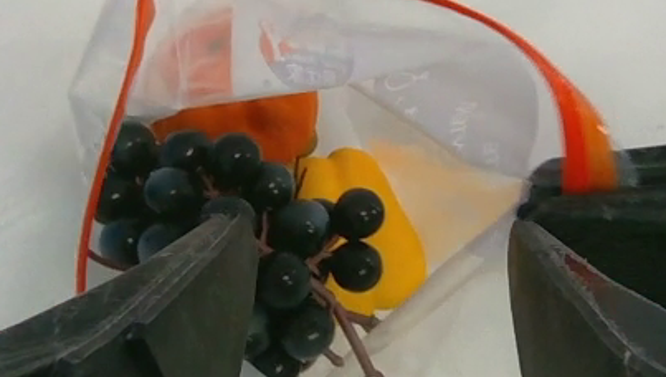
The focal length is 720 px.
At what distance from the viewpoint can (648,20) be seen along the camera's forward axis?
568 millimetres

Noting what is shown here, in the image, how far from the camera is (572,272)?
10.7cm

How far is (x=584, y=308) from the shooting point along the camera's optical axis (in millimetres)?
91

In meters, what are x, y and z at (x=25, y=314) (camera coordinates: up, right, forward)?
(-0.054, -0.130, 0.322)

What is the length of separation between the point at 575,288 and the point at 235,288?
0.066 meters

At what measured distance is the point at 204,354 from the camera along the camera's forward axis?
11.9 cm

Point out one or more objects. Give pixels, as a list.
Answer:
- yellow pepper (410, 240)

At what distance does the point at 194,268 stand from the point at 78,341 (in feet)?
0.098

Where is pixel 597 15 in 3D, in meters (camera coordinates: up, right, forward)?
(0.135, 0.207, 0.537)

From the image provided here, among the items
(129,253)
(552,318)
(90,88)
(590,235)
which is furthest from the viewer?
(90,88)

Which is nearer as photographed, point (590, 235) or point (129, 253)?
point (590, 235)

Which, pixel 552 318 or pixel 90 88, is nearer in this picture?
pixel 552 318

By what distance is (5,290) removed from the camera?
0.320 metres

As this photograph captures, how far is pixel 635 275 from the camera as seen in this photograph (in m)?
0.154

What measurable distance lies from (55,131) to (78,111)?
0.045 feet

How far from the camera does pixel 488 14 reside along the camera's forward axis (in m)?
0.478

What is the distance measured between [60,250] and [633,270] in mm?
258

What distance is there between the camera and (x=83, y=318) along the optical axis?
0.094 m
